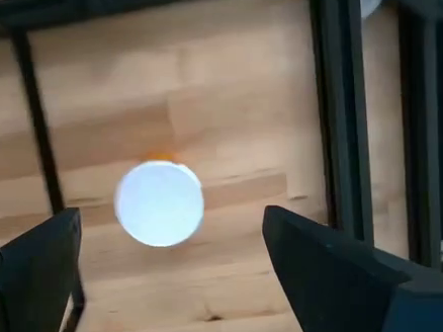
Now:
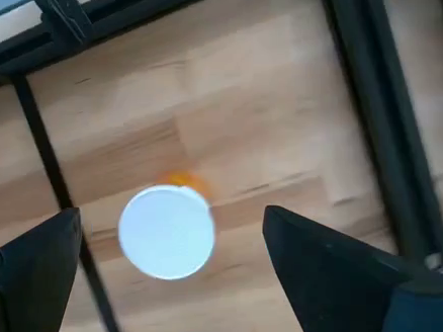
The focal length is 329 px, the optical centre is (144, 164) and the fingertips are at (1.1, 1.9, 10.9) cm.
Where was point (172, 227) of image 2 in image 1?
[166, 201]
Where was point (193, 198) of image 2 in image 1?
[189, 177]
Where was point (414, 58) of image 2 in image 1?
[374, 87]
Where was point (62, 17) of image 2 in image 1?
out of view
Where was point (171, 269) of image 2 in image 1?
[159, 240]
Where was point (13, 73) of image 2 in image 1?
[15, 27]
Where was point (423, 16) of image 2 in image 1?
[386, 54]
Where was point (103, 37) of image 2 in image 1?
[115, 11]
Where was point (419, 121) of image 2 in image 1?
[368, 138]
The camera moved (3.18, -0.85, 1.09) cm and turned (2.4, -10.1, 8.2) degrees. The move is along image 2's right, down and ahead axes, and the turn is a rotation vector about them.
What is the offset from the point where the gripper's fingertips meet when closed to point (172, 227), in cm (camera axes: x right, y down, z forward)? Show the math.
Match in image 1: (166, 201)
Lens distortion: small
Corrected for the turn = (166, 201) rotated by (-2.4, 10.1, -8.2) degrees = (232, 208)
Disparity in x = 232 − 172 = 60 px
Pixels from centre = 232 − 144 = 88 px
Depth = (focal length × move right − pixels from centre × move ahead) / disparity = (329 × 3.18 − 88 × 1.09) / 60 = (1046.22 − 95.92) / 60 = 950.3 / 60 = 15.8 cm
Right of the camera = (x − centre x) × depth / focal length = (172 − 144) × 15.8 / 329 = 1.3 cm
Down from the camera = (y − centre y) × depth / focal length = (227 − 164) × 15.8 / 329 = 3.0 cm
From the fingertips = (right, down, depth) − fingertips = (1.3, 3.0, 15.8) − (1.1, 1.9, 10.9) = (0.2, 1.1, 4.9) cm
Would the fingertips close on that exact spot? no
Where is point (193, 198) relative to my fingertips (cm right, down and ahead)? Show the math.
Match in image 1: (189, 177)
Lens distortion: small
Corrected for the turn = (189, 177) rotated by (-2.4, 10.1, -8.2) degrees = (253, 181)
Disparity in x = 253 − 193 = 60 px
Pixels from centre = 253 − 144 = 109 px
Depth = (focal length × move right − pixels from centre × move ahead) / disparity = (329 × 3.18 − 109 × 1.09) / 60 = (1046.22 − 118.81) / 60 = 927.41 / 60 = 15.5 cm
Right of the camera = (x − centre x) × depth / focal length = (193 − 144) × 15.5 / 329 = 2.3 cm
Down from the camera = (y − centre y) × depth / focal length = (198 − 164) × 15.5 / 329 = 1.6 cm
From the fingertips = (right, down, depth) − fingertips = (2.3, 1.6, 15.5) − (1.1, 1.9, 10.9) = (1.2, -0.3, 4.6) cm
Would the fingertips close on that exact spot? no
